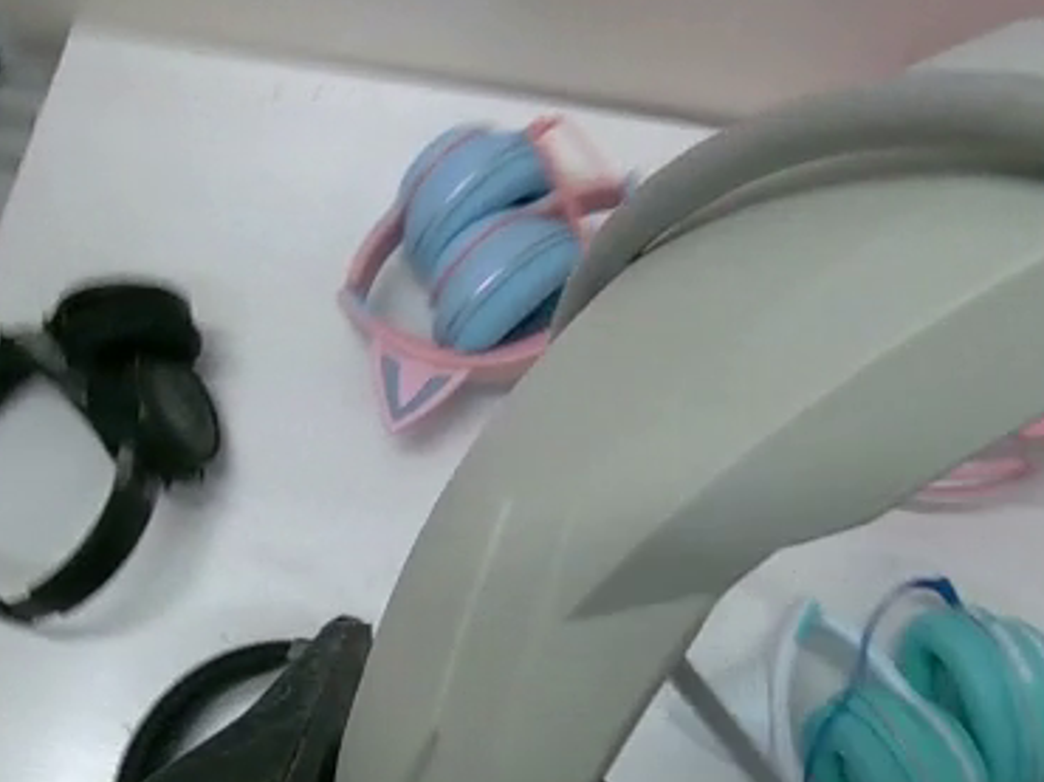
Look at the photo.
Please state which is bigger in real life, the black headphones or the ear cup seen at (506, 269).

the black headphones

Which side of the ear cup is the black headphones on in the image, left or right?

left

